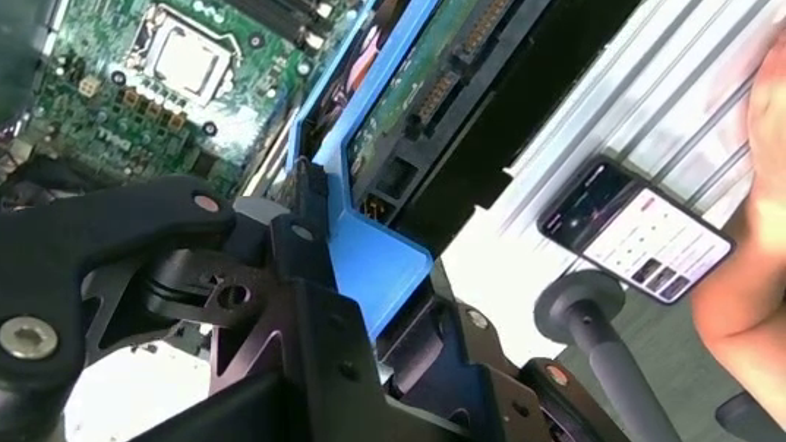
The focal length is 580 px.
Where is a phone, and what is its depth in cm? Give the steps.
Location: (608, 218)
Edges: (612, 274), (661, 192)
Span in pixels = sqrt((661 - 612)**2 + (274 - 192)**2) = 96 px
Physical span ~ 8.1 cm
Depth = focal length * physical span / span in pixels = 580 * 8.1 / 96 = 48.9 cm
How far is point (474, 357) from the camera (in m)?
0.109
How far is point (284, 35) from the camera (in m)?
0.398
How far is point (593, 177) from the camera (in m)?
0.457
